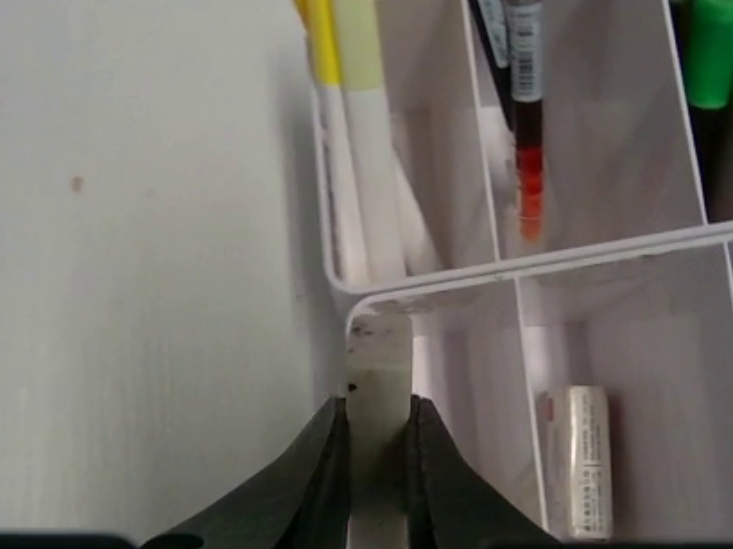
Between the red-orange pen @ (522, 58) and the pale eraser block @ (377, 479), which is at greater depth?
The red-orange pen is the more distant one.

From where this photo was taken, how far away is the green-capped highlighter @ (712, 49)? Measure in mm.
Maybe 226 mm.

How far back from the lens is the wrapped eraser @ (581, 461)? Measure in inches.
It's 9.5 in away.

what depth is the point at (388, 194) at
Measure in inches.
I'd estimate 9.6 in.

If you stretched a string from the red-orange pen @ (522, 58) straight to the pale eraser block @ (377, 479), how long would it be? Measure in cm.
14.8 cm or so.

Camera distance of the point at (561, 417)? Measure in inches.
Roughly 9.9 in from the viewpoint.

